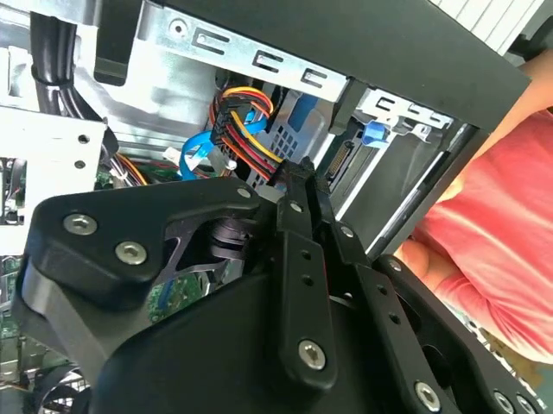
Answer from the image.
Of the point at (477, 187) and the black power connector at (336, 159), the one farther from the camera is the point at (477, 187).
The point at (299, 170) lies at roughly six inches from the camera.
Out of the point at (151, 163) and the point at (413, 318), the one further from the camera is the point at (151, 163).
The camera sees the point at (484, 225) at a depth of twenty-five inches.
